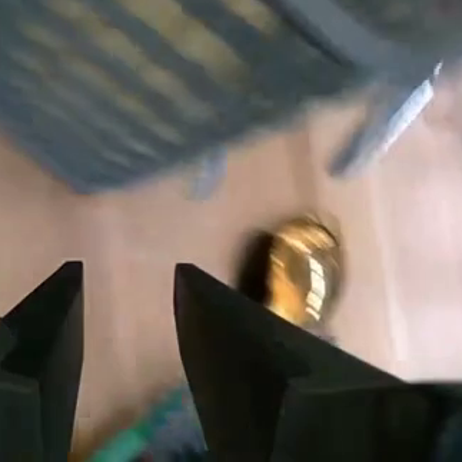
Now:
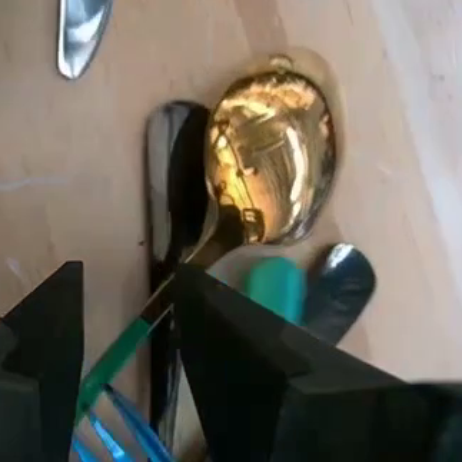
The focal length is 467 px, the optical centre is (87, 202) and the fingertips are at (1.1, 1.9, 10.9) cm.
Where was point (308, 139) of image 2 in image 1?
[323, 268]
